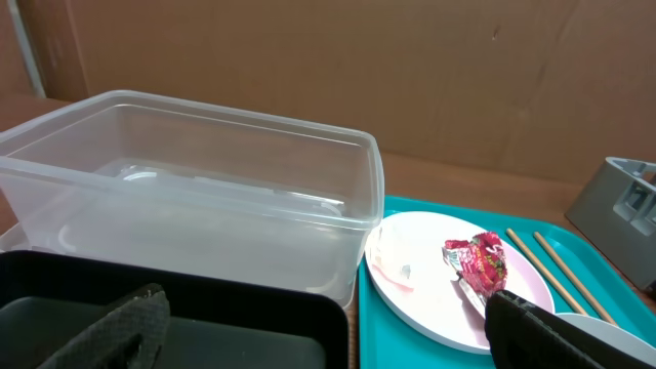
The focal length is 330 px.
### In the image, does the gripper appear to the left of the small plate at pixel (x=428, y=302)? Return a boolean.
True

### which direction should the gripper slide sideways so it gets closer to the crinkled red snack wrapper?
Right.

